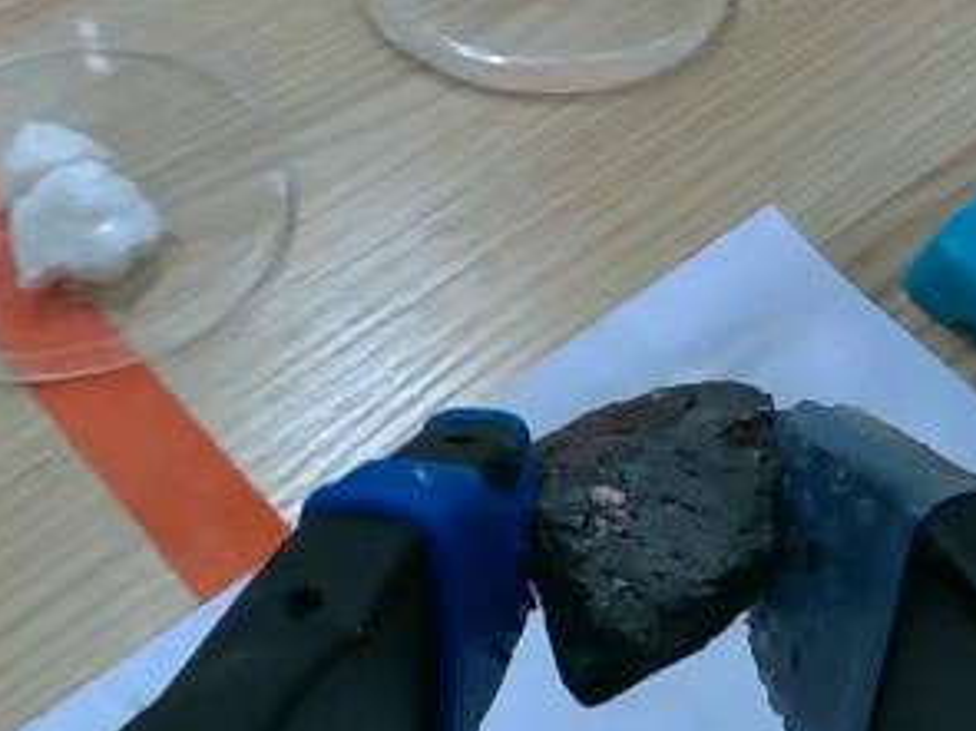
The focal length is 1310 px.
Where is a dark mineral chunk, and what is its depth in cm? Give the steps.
Pixel: (660, 537)
Edges: (537, 544), (775, 544)
Apparent size = 775 - 537 = 238 px
Real size ≈ 2.2 cm
Depth = focal length × real size / apparent size = 1310 × 2.2 / 238 = 12.1 cm
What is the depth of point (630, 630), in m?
0.116
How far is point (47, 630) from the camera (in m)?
0.214
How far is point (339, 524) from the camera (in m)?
0.105
